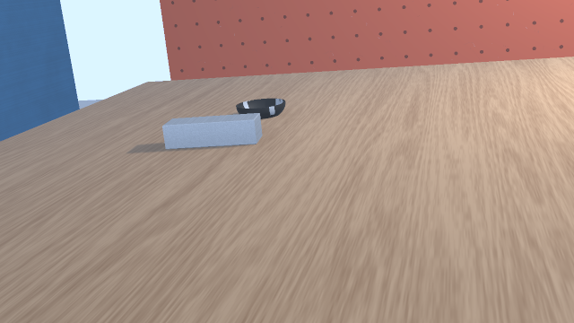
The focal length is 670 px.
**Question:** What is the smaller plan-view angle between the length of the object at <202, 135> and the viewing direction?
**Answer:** Roughly 81 deg.

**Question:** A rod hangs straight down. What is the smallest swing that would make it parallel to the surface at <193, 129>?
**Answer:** Roughly 0 deg.

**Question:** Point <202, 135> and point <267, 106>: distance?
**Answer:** Roughly 19.2 cm.

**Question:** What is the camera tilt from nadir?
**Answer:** Roughly 74 deg.

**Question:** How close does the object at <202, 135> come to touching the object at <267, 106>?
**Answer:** Roughly 8.7 cm.

